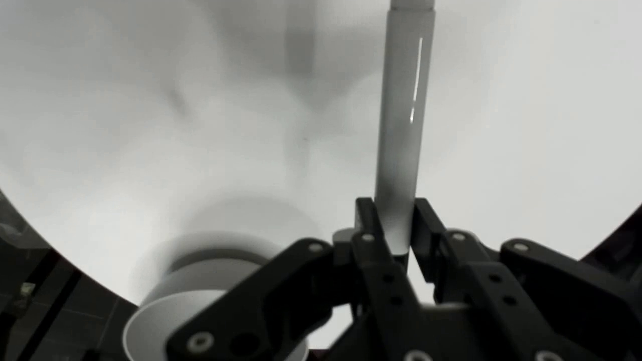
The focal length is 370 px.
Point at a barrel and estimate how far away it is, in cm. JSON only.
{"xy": [405, 100], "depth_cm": 14.3}
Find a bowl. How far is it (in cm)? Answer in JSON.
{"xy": [171, 321], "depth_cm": 36.2}
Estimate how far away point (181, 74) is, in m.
0.263
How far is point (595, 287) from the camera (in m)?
0.100
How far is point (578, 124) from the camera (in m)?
0.308
